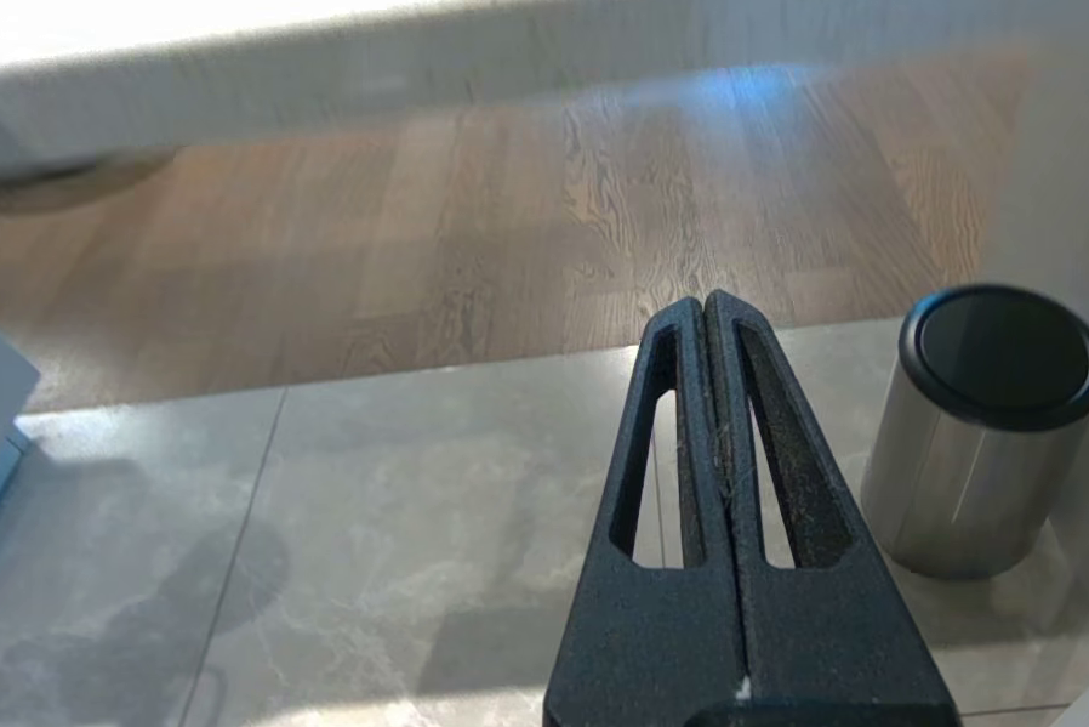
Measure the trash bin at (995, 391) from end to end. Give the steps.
Physical span ~ 35.9 cm
Endpoints: (948, 578), (1021, 289)
Span in the image = sqrt((1021 - 948)**2 + (578 - 289)**2) = 298 px
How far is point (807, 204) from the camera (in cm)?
146.3
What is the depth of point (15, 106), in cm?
27.2
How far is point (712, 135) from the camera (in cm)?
163.3
